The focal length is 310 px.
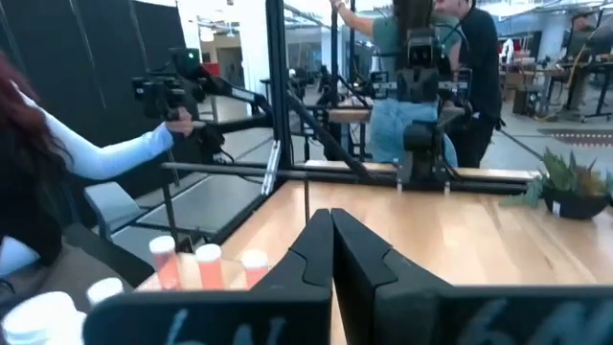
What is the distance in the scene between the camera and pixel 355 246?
7.7cm

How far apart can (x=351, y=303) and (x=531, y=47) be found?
609.5 cm

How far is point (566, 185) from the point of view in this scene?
58.6 cm

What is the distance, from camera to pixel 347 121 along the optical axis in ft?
6.85

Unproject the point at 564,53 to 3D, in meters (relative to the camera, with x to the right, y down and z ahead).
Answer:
(3.798, -1.759, 4.540)

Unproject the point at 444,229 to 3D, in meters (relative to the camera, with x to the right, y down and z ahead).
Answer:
(0.255, 0.106, 0.574)

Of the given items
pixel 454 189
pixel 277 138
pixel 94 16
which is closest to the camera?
pixel 454 189

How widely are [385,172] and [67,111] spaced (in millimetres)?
2170

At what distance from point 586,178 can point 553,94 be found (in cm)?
542.2

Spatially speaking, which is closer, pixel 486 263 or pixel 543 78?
pixel 486 263

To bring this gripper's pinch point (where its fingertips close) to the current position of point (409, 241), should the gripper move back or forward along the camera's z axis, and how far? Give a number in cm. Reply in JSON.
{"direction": "forward", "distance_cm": 42.9}

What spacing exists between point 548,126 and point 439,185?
510.6cm

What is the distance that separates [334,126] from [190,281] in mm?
1904

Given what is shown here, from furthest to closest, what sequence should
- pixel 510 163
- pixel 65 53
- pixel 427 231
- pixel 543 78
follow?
1. pixel 543 78
2. pixel 510 163
3. pixel 65 53
4. pixel 427 231

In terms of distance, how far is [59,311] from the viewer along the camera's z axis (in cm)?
23.8

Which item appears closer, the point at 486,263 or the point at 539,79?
the point at 486,263

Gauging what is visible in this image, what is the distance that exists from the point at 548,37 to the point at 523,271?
5.71 metres

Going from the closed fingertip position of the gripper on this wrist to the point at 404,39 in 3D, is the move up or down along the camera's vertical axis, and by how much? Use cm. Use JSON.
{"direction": "up", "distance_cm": 28.8}

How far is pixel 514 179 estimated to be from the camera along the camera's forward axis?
76.9 cm

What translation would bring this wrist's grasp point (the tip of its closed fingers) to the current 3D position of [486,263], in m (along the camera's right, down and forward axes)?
(0.264, 0.121, 0.365)

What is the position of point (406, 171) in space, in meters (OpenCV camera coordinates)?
(0.249, -0.003, 0.779)

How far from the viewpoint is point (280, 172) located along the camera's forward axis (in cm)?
83.9

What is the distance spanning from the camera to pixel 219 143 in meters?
0.96

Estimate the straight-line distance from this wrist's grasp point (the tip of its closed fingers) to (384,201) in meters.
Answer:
0.61

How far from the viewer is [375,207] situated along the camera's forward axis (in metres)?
0.67

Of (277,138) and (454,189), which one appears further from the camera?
(277,138)

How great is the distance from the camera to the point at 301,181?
0.83 metres
